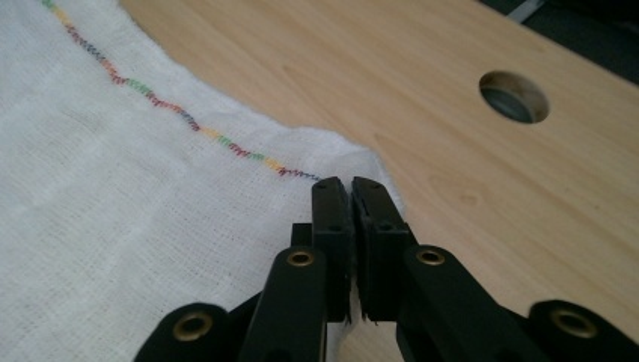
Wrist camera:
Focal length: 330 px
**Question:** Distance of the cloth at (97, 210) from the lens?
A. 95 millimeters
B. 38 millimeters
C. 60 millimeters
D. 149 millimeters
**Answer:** D

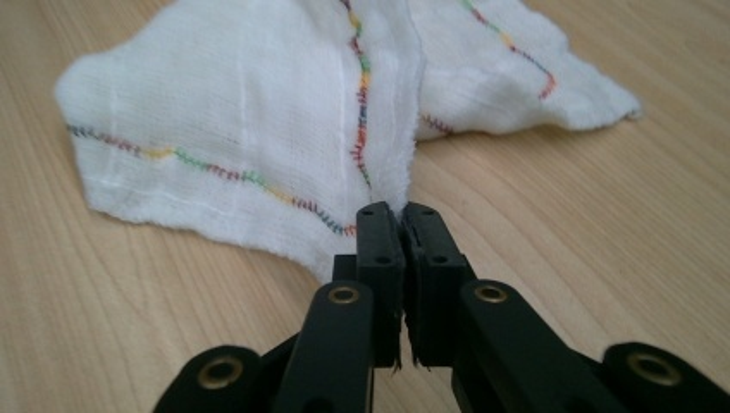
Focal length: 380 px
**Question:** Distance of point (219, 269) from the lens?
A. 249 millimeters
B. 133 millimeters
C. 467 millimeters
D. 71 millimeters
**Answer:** B

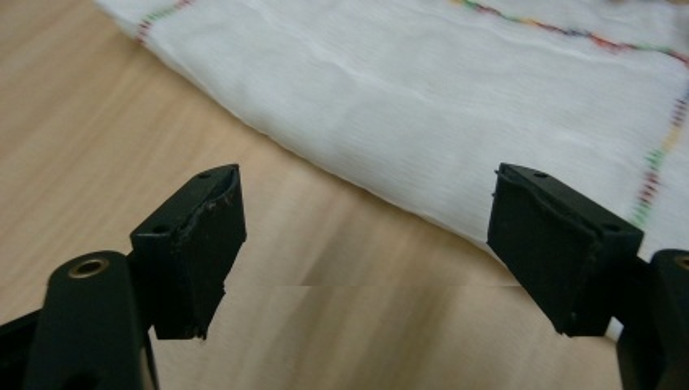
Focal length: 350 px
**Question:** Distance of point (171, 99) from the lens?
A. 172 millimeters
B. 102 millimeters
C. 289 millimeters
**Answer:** A

